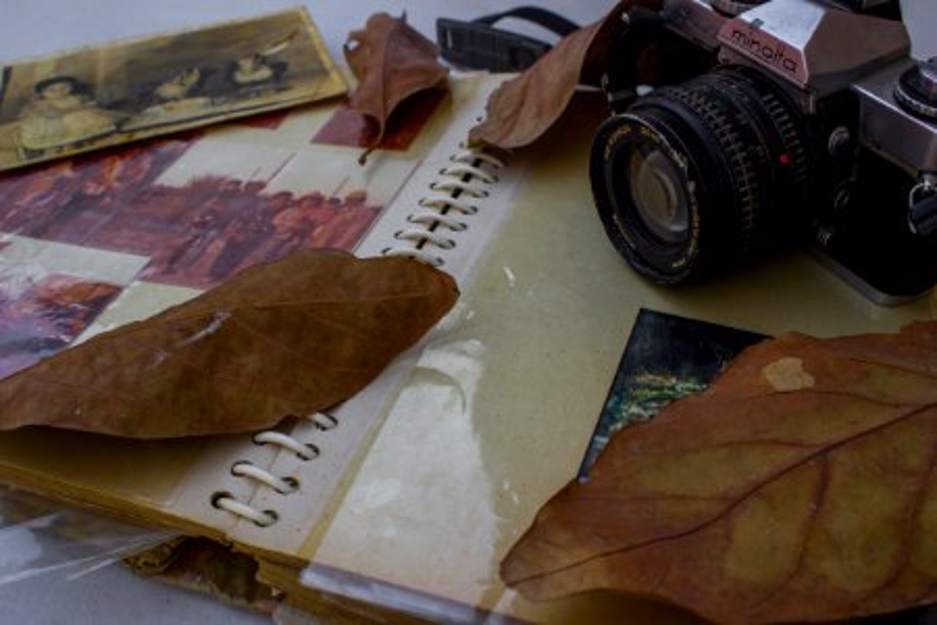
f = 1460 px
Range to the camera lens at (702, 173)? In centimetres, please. About 41.8 centimetres.
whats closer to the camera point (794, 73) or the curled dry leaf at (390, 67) Point (794, 73).
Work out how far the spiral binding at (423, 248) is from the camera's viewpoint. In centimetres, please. About 46.6 centimetres.
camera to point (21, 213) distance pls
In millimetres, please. About 498 millimetres.
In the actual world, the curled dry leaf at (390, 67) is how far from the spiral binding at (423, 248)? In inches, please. About 3.6 inches.
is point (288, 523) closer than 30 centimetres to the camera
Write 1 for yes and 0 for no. 0
